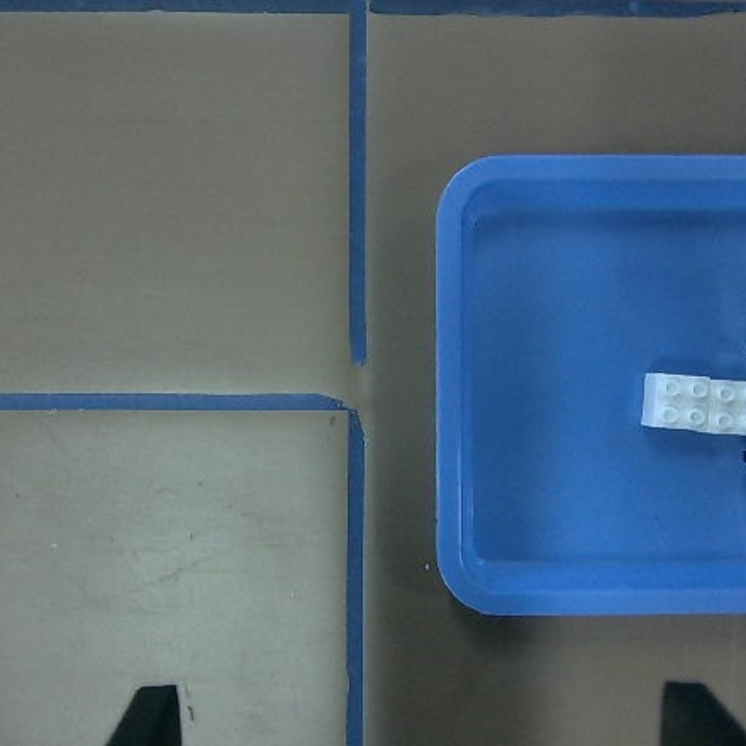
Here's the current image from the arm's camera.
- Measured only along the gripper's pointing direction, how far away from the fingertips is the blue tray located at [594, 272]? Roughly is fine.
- 34 centimeters.
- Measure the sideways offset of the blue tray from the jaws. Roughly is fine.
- Right 13 centimeters.
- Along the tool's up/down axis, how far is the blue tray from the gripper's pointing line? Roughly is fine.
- Up 10 centimeters.
